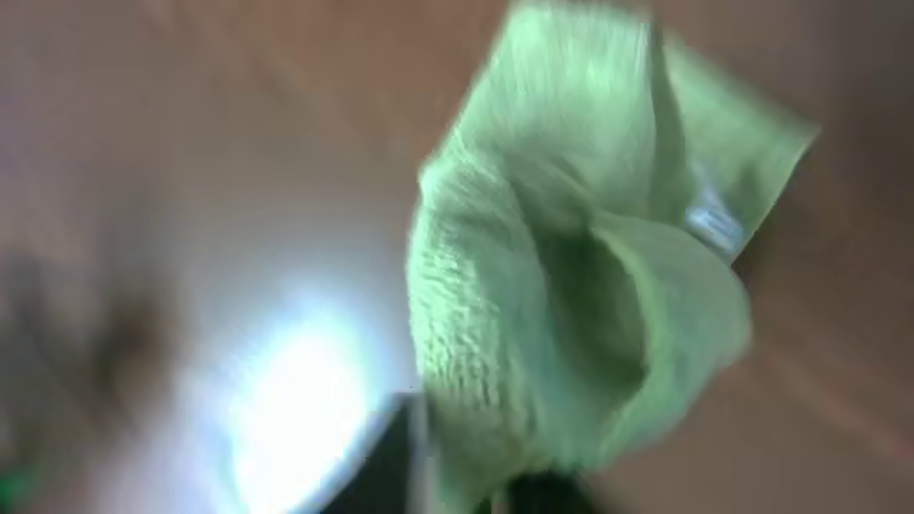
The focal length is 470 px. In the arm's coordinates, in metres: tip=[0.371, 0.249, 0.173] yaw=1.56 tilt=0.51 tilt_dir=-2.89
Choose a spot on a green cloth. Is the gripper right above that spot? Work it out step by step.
Green cloth: at (607, 170)
Spot straight below the gripper: (498, 334)
Offset right in the picture ≈ 0.062 m
Offset up in the picture ≈ 0.093 m
Picture right, in the arm's axes = (cos(yaw), sin(yaw)) = (cos(1.56), sin(1.56)) = (0.011, 1.000)
Picture up, in the arm's axes = (-sin(yaw), cos(yaw)) = (-1.000, 0.011)
Move = offset right * picture right + offset up * picture up = 0.062 * (0.011, 1.000) + 0.093 * (-1.000, 0.011) = (-0.092, 0.063) m
New position = tip + move = (0.371, 0.249) + (-0.092, 0.063) = (0.279, 0.312) m
Distance to move = sqrt((-0.092)^2 + 0.063^2) = 0.112 m
Lined up (within 0.02 m)? 0.112 >= 0.02, so no
